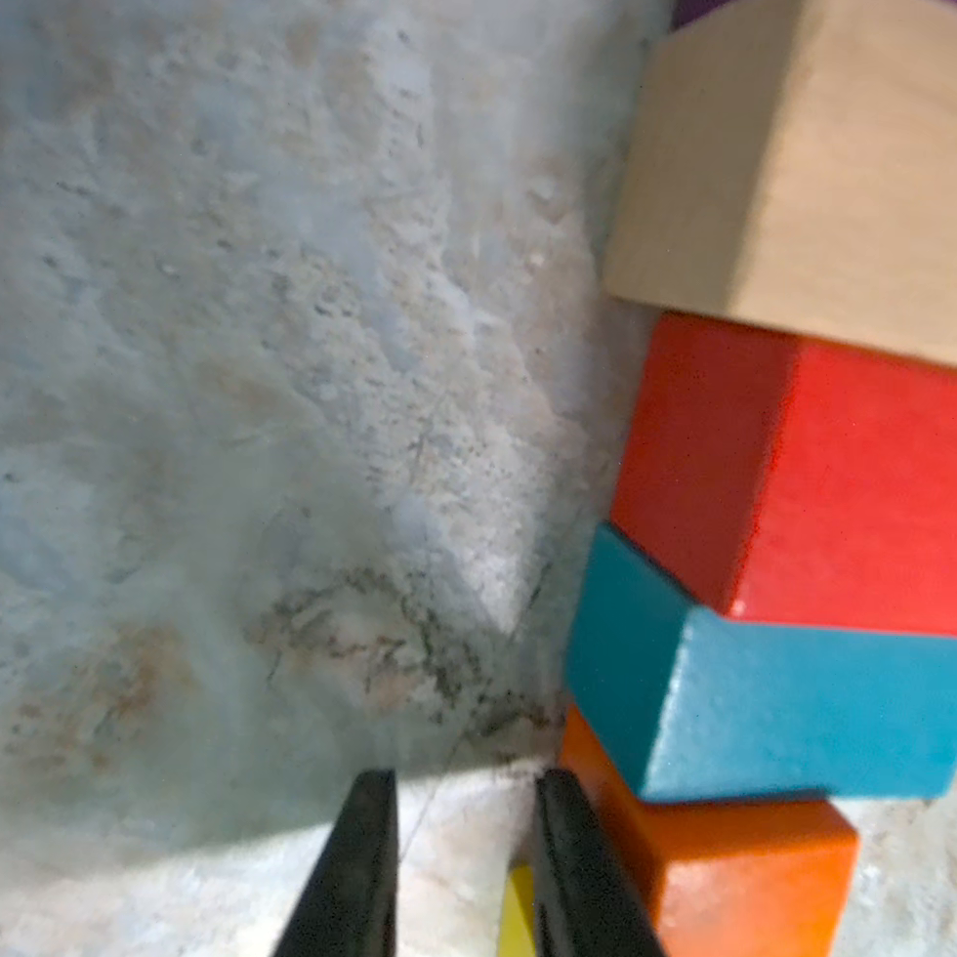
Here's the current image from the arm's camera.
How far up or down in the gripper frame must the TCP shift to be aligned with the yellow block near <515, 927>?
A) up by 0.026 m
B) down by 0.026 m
B)
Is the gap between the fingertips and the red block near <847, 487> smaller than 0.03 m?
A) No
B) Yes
A)
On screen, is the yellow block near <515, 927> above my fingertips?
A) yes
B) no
B)
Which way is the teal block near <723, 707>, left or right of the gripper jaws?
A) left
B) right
B)
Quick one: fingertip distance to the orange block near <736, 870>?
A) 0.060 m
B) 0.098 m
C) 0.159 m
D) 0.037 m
D)
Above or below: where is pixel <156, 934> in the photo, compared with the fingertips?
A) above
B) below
B)
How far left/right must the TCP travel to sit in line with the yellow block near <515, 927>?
right by 0.009 m
